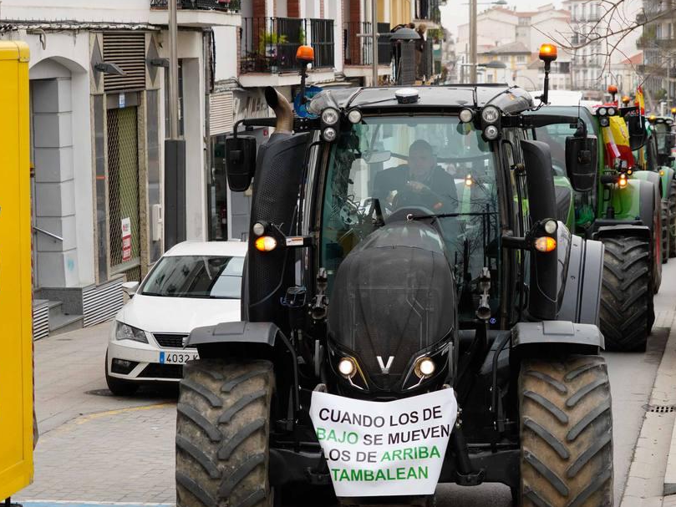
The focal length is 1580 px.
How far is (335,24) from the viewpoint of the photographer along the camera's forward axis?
4445cm

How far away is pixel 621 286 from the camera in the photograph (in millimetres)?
18099

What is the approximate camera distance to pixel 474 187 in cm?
959

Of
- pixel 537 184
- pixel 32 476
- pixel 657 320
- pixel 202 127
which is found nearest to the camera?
pixel 32 476

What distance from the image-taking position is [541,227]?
9.36 m

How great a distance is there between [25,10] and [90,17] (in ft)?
9.03

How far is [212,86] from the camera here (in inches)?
1292

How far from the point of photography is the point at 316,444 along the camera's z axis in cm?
906

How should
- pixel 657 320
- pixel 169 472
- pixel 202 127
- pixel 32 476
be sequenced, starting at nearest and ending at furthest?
pixel 32 476
pixel 169 472
pixel 657 320
pixel 202 127

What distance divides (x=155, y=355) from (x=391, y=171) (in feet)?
22.1

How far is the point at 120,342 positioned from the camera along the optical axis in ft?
52.8

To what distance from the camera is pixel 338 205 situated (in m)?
9.70

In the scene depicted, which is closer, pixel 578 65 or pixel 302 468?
pixel 302 468

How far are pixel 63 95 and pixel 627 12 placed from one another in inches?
616

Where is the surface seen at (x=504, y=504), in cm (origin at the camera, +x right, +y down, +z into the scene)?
(113, 172, 1074)

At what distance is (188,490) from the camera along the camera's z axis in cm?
864

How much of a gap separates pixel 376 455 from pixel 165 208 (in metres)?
16.9

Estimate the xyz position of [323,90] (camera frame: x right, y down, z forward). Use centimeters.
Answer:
(-9, -107, 1040)

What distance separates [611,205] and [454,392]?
41.6 feet

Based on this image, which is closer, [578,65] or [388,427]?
[388,427]

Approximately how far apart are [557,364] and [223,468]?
1.95 m

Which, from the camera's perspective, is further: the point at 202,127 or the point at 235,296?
the point at 202,127

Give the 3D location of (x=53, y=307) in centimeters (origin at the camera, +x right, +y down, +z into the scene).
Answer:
(-415, 79, 2325)
